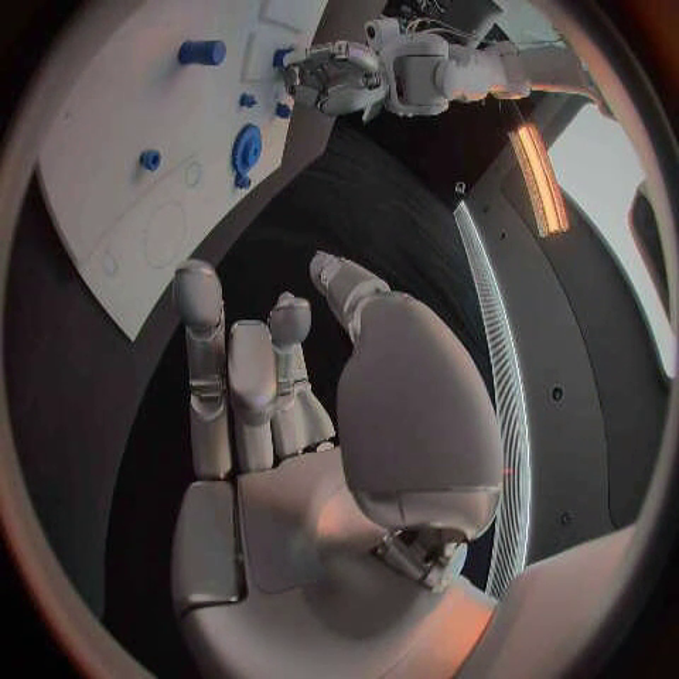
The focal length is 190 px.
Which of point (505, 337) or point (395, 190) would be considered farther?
point (395, 190)

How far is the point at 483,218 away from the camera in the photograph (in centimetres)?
164.5

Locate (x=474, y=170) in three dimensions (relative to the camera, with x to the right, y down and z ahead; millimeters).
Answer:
(1853, -1791, 1723)

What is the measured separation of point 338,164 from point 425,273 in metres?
1.078

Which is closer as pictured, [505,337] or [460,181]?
[505,337]

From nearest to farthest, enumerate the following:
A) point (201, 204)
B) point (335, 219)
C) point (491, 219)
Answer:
point (201, 204), point (335, 219), point (491, 219)

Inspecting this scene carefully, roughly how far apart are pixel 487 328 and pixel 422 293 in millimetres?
787

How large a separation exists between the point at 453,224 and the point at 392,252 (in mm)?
1465

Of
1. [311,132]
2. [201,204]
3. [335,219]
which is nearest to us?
[201,204]

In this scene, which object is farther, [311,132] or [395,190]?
[395,190]

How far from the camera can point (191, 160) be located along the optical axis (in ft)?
0.446

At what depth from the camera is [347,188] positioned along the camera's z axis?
1.325 metres

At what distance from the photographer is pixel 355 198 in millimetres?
1312

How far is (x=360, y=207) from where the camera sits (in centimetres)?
129.1

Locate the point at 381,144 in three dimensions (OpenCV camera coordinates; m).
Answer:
(0.621, -2.055, 1.968)

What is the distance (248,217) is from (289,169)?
0.641ft

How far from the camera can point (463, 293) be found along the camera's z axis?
1.443 meters

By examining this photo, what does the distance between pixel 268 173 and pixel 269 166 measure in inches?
0.51

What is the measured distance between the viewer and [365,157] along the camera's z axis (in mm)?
1688

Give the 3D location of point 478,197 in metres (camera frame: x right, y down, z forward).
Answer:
(1.838, -1.451, 1.747)

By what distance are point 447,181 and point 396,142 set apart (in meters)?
0.819

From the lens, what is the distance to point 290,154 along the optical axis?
39.6cm

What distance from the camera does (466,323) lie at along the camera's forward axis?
1.316 metres
